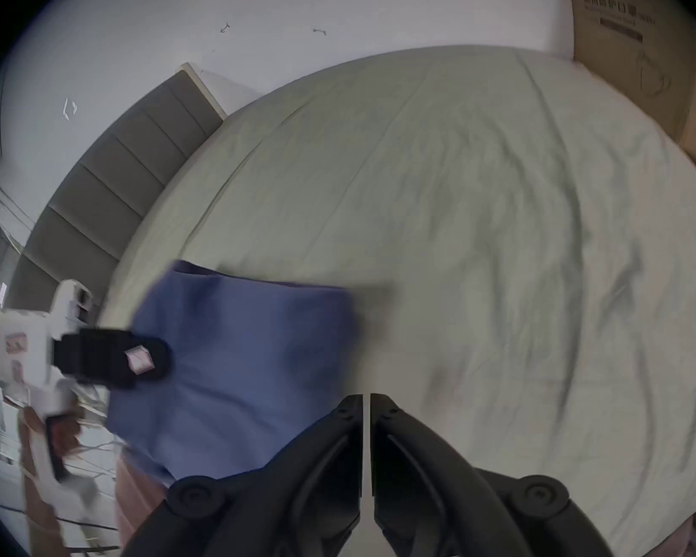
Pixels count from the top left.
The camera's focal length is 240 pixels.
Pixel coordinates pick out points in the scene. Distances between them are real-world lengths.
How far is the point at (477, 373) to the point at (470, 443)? My estimate is 4.2 centimeters.
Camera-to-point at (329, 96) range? 45.0 centimeters.
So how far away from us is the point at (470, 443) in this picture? About 10.4 centimeters.
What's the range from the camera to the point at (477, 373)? The camera is 12.2 centimeters from the point at (477, 373).
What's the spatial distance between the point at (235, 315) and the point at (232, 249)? Straight line: 10.5 centimeters.
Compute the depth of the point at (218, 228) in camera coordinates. About 30.7 centimeters.
